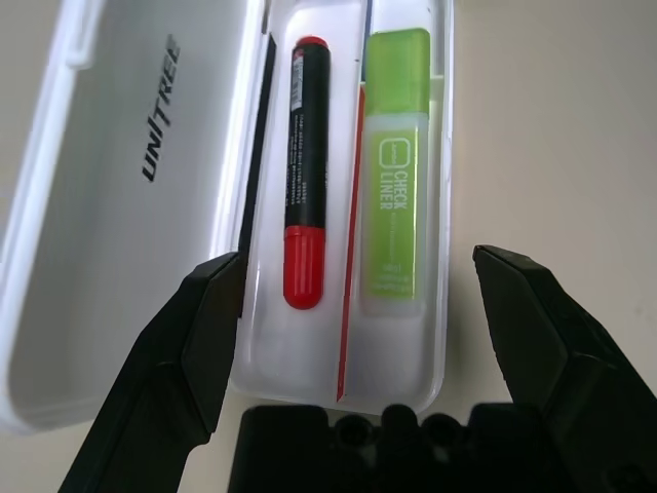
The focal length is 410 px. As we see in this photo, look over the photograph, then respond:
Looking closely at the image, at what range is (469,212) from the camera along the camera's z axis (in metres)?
0.17

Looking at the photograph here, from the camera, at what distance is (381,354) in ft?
0.53

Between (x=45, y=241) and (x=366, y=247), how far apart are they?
0.344ft

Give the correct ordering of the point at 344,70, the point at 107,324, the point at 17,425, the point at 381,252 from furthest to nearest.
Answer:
the point at 344,70 > the point at 381,252 > the point at 107,324 > the point at 17,425

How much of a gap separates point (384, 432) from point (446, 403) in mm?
102

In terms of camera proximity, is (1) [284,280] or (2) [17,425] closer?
(2) [17,425]

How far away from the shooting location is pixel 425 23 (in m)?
0.19

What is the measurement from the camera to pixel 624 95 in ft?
0.54

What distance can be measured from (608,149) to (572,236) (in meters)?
0.04

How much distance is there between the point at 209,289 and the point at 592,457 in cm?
8.4

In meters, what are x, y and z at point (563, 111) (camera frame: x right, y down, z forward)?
(0.099, -0.056, 0.168)

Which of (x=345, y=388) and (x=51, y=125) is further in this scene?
(x=345, y=388)

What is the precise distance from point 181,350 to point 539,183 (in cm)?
15.0

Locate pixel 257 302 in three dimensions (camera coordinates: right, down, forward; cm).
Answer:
(-3.0, 2.5, 17.5)

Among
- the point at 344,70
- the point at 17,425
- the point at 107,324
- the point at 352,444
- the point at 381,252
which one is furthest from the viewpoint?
the point at 344,70

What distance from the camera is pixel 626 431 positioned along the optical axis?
0.212ft

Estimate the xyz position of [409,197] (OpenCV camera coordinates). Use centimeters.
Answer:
(3.1, -1.8, 15.4)

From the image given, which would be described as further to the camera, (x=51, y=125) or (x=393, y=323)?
(x=393, y=323)

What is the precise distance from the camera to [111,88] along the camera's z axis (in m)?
0.11

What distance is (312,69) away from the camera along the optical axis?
0.606 ft

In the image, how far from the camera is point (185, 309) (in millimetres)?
89

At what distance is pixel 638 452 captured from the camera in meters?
0.06

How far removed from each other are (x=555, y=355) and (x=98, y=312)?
11.3cm
